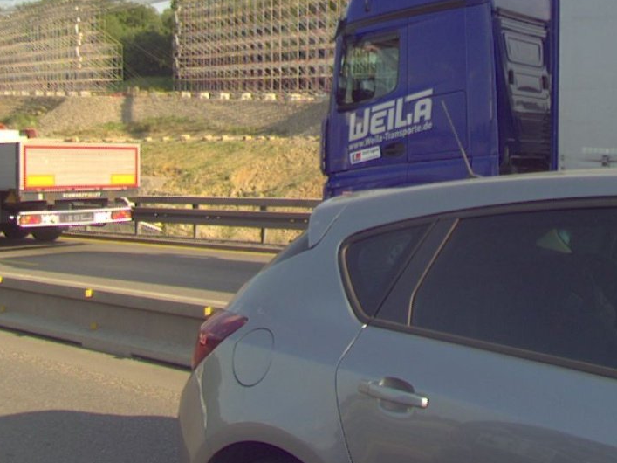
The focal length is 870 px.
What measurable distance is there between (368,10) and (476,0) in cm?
137

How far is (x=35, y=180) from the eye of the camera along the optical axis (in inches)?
612

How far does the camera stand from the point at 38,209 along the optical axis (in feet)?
60.4

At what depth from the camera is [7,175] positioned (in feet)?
51.3

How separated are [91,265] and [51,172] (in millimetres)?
2516

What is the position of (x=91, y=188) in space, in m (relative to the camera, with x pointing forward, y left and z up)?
(16.39, 4.04, 0.80)

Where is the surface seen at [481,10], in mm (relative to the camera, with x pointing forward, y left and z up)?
(8557, -1741, 2154)

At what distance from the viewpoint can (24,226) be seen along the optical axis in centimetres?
1883

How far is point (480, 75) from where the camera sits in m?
8.56

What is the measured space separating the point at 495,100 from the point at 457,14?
0.99 metres

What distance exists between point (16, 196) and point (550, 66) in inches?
441

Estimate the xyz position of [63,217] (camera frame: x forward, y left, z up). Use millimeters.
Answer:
(16052, 4460, 270)

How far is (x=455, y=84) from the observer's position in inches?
344

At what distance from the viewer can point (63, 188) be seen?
1598 centimetres

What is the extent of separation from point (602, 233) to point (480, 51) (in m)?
6.81

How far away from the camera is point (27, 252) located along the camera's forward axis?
652 inches

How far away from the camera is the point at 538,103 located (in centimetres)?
965
